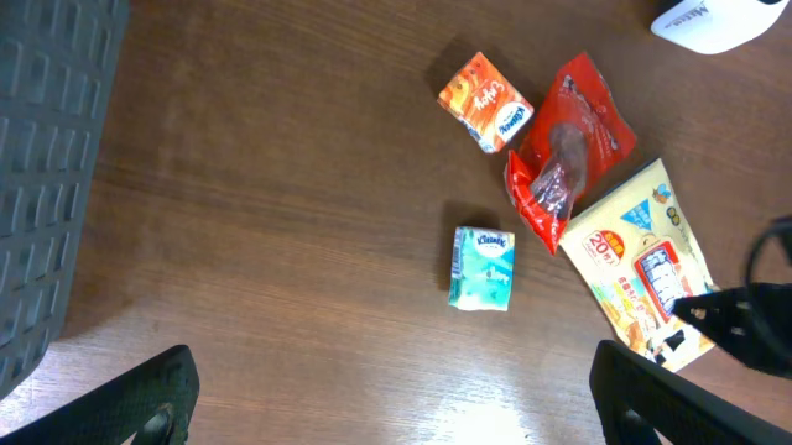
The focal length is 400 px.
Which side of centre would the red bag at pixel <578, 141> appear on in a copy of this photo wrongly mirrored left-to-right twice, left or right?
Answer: right
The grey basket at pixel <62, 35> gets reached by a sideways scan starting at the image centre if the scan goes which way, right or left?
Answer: left
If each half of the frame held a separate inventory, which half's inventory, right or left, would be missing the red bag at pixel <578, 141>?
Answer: left
